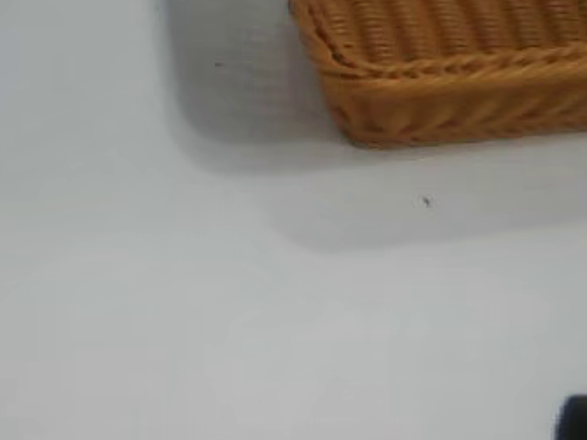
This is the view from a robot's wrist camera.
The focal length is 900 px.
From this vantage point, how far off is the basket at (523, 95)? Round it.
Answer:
The camera is 16 in from the basket at (523, 95).
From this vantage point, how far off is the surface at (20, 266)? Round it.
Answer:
The camera is 15 in from the surface at (20, 266).
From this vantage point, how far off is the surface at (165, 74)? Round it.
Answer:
The camera is 19 in from the surface at (165, 74).
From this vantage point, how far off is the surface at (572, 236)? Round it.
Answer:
The camera is 17 in from the surface at (572, 236).
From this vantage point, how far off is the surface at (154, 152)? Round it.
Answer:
The camera is 17 in from the surface at (154, 152).
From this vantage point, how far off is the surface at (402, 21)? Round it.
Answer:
The camera is 20 in from the surface at (402, 21).
